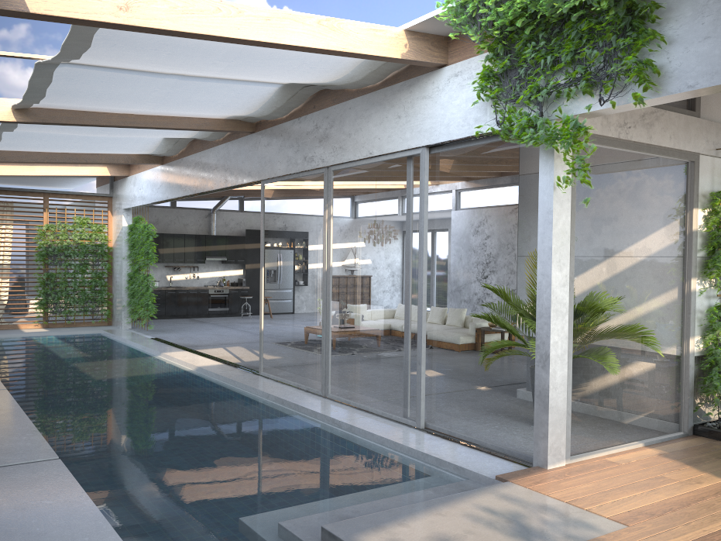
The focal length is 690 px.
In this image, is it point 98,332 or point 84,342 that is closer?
point 84,342

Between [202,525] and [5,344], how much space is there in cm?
1060

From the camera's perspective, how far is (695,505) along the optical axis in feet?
14.8

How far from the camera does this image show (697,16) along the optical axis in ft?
14.1

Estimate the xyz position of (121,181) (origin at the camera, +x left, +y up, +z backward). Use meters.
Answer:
(5.49, 2.03, -15.91)

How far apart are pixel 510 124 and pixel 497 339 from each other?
1.81m

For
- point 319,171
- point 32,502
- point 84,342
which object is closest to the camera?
point 32,502

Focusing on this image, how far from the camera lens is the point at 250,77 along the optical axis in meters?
7.11

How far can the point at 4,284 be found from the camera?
15.9m

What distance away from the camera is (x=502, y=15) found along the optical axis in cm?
514

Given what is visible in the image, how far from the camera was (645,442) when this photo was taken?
603 centimetres

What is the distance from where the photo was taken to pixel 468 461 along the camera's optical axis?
5590mm

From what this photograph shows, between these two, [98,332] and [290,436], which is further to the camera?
[98,332]

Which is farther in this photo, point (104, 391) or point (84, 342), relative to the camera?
point (84, 342)

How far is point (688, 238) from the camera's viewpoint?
638 centimetres

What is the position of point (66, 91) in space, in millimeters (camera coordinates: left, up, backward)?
(3118, 1897, -7390)

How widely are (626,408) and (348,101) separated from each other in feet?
14.2

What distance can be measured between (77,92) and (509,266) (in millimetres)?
4965

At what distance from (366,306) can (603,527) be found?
149 inches

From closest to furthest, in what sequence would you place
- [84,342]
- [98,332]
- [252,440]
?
[252,440]
[84,342]
[98,332]

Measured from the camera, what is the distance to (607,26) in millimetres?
4603

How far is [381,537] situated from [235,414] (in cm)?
383

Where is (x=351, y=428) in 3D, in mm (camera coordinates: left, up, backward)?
(84, -1564, -6802)
